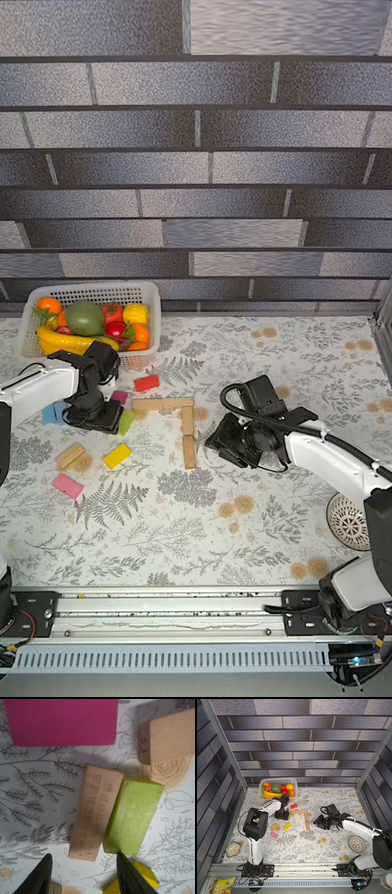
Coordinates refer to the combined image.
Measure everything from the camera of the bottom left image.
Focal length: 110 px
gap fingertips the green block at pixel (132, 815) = 54 millimetres.
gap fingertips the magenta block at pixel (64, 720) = 96 millimetres.
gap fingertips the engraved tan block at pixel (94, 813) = 42 millimetres.
